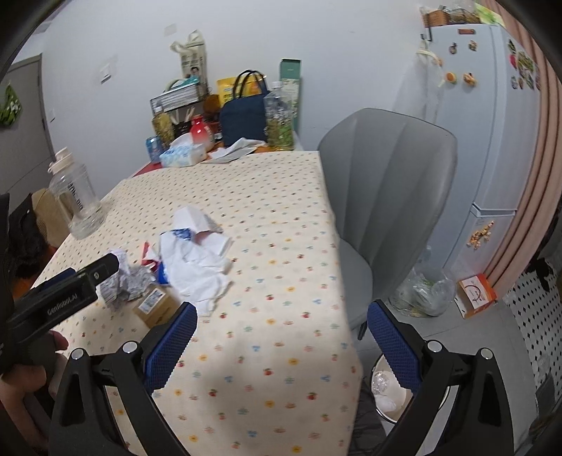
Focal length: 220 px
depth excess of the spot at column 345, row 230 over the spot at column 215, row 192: 11.4 inches
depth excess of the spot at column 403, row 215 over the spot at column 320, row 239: 6.5 inches
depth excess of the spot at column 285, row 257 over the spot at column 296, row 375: 4.6 inches
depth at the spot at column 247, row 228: 13.4 inches
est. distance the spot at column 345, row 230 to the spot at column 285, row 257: 19.9 inches
